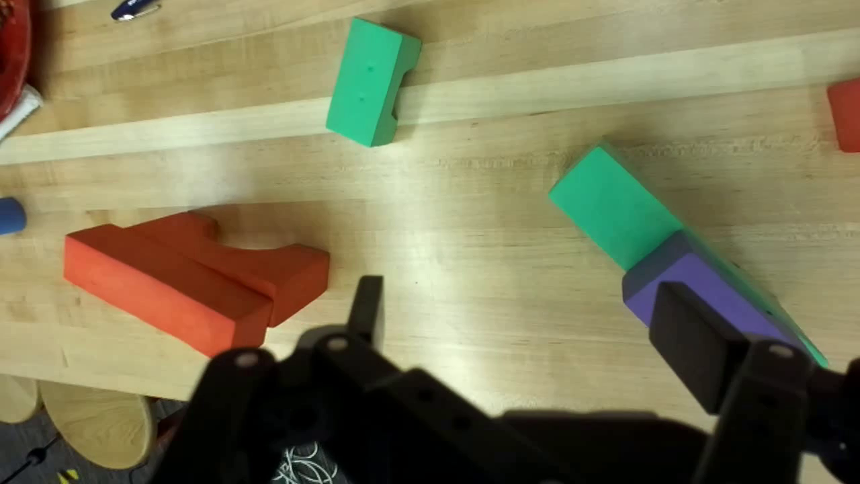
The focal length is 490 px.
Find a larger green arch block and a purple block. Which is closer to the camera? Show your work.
Larger green arch block: at (380, 52), depth ≈ 31.4 cm
Purple block: at (676, 264), depth ≈ 21.5 cm
Compare the depths: 21.5 < 31.4
Answer: purple block
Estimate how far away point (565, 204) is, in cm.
26.4
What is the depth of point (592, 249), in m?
0.338
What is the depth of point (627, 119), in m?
0.312
